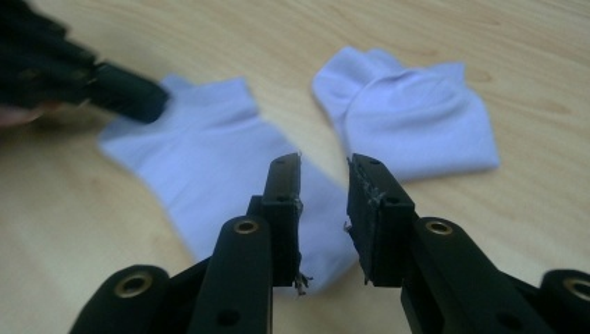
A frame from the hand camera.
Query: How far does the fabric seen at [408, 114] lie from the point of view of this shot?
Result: 17.2 cm
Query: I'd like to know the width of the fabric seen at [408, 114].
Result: 8.7 cm
